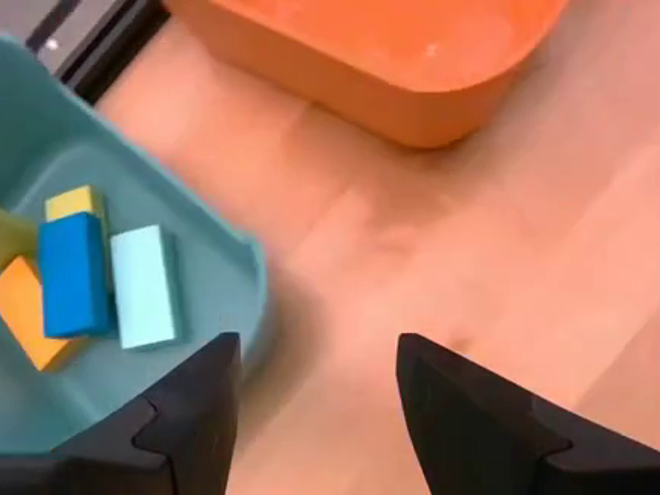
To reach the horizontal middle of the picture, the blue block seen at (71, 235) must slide right.
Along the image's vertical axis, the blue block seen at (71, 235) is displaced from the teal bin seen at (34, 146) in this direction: down.
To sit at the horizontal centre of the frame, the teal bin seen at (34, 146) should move right.
